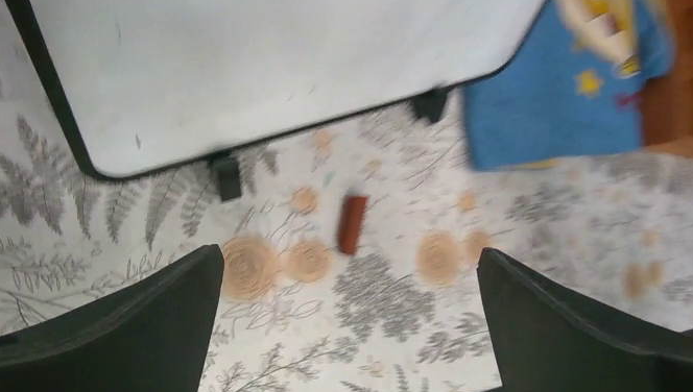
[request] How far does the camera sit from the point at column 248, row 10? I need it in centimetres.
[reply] It's about 19.5cm away.
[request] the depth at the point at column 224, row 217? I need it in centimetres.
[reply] Maybe 27.6cm.
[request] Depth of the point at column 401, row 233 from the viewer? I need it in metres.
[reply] Its depth is about 0.337m.
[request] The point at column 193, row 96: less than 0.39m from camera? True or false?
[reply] True.
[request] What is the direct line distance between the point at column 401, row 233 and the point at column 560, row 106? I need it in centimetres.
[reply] Straight line: 20.3cm.
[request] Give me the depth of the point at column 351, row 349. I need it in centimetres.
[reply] It's about 30.7cm away.
